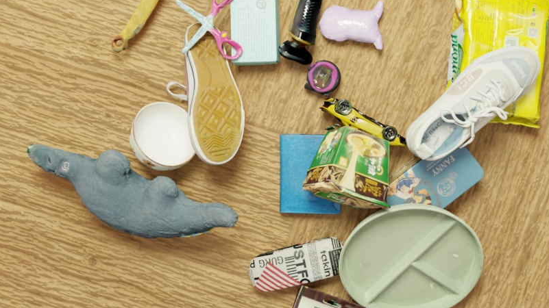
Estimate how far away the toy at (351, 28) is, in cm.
104.2
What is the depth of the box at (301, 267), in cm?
103.3
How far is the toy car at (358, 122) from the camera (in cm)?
102.5
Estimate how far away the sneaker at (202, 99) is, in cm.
102.1
